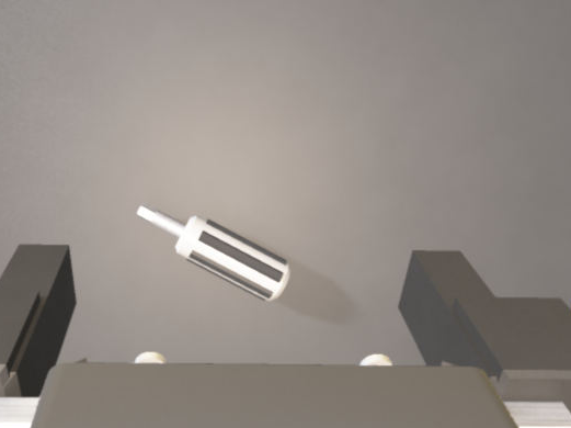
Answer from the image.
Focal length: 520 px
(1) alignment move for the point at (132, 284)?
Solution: Correction is 5.8 cm to the left and 13.6 cm down.
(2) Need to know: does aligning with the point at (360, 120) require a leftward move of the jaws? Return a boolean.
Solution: False
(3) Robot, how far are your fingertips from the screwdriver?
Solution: That's about 18.7 cm.
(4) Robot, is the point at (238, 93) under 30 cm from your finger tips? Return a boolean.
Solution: True
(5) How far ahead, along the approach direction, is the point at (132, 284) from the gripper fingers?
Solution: That'd be 17.3 cm.
